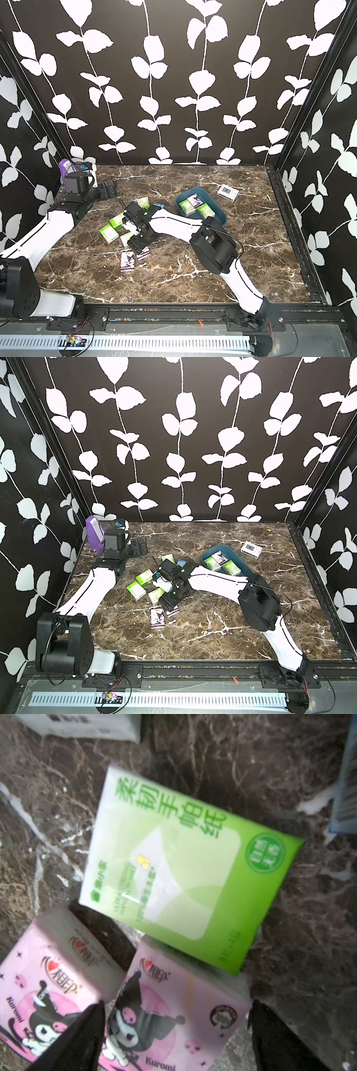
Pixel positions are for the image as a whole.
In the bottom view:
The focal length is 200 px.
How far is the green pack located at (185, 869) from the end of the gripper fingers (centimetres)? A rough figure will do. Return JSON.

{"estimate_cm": 6}

